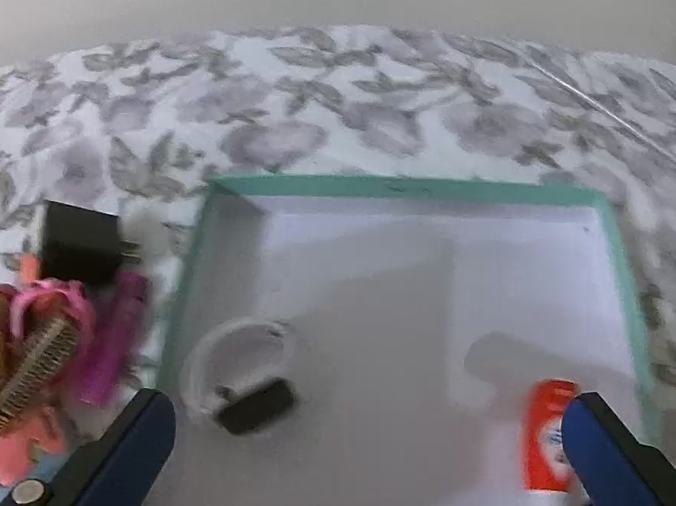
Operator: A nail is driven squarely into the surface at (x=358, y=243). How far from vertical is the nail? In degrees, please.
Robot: 1
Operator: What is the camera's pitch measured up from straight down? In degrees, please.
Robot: 33
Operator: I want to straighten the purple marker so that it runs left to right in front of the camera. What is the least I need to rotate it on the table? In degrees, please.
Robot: 77
